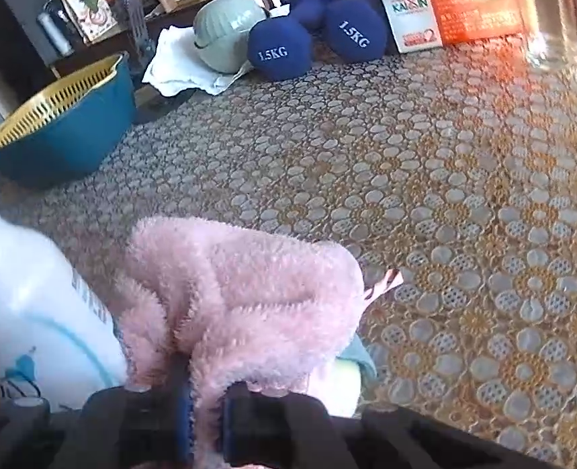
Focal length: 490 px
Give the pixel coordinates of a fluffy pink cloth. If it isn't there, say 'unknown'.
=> (250, 293)
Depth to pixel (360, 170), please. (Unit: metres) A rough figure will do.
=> 0.31
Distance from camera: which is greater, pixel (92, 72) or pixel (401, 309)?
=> pixel (92, 72)
